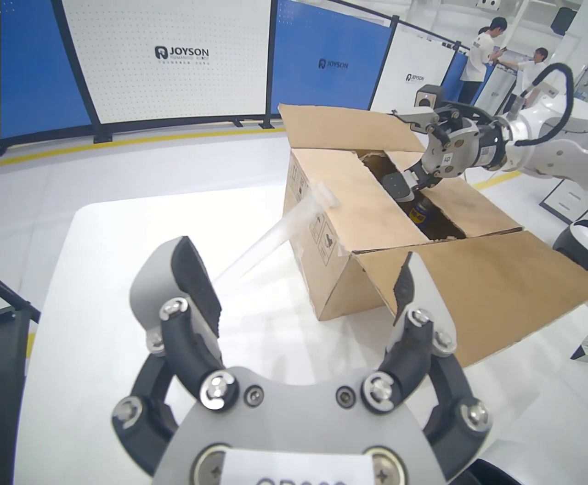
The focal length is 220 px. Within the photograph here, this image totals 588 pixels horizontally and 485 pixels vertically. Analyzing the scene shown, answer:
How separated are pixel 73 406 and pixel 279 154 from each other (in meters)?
2.057

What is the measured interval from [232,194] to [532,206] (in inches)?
121.46

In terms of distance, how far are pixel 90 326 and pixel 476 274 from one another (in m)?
0.476

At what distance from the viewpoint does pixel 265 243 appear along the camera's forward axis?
0.899 feet

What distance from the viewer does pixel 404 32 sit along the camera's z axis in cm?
232.5

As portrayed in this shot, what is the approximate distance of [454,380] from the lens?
2.73 inches

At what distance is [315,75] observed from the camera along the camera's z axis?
2.267 metres

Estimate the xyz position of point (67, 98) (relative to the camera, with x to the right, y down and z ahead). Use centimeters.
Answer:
(-173.3, -108.2, 147.5)

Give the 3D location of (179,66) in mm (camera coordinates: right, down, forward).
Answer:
(-986, -1446, 1702)

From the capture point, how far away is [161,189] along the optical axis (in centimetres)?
144.7

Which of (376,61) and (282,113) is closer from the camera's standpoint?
(282,113)

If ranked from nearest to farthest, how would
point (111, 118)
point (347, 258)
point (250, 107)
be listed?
point (347, 258), point (111, 118), point (250, 107)

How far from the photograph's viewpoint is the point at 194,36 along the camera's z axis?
161.2 centimetres

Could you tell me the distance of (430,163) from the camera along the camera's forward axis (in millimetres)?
303

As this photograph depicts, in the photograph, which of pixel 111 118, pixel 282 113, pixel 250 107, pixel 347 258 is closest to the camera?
pixel 347 258

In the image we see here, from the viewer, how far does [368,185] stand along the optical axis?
32.2 centimetres

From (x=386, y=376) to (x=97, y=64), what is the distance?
2433 millimetres

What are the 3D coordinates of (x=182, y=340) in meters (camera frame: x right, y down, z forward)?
(-0.037, 0.030, 0.067)

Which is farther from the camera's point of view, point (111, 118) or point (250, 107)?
point (250, 107)

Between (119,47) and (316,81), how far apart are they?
5.771 feet

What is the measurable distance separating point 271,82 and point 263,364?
2555 mm

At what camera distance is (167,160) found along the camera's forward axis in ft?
5.566

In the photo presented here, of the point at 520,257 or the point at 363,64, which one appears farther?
the point at 363,64
